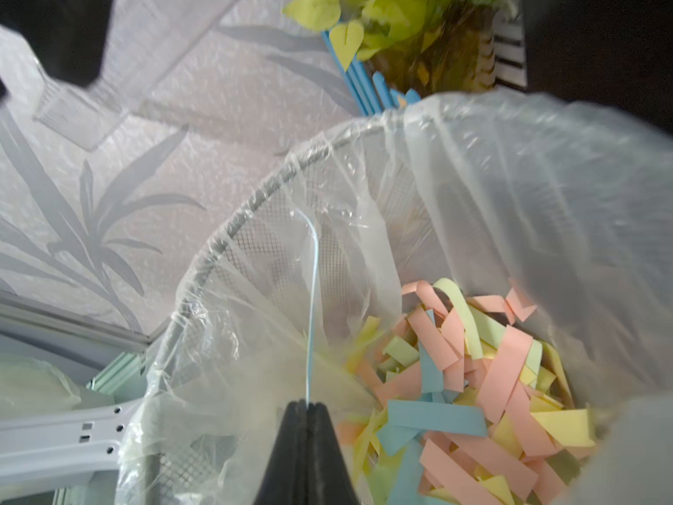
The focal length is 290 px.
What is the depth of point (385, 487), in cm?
23.7
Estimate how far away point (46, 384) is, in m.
0.53
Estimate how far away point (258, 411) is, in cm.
19.5
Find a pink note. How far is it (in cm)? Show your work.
Position in the image: (508, 363)
Opposite edges: (485, 416), (521, 331)
Size in pixels = sqrt((521 - 485)^2 + (416 - 331)^2) = 92 px
Actual size ≈ 7.1 cm
Distance = focal length * actual size / size in pixels = 290 * 7.1 / 92 = 22.4 cm
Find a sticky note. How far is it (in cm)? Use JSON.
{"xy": [424, 415], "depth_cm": 24.3}
